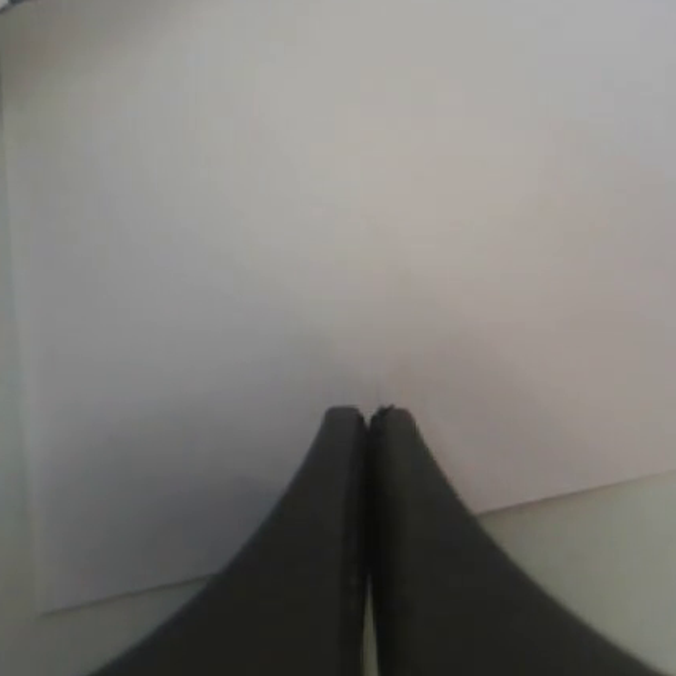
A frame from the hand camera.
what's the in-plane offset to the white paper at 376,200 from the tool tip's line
0.2 cm right and 2.8 cm up
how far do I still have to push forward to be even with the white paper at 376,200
5.1 cm
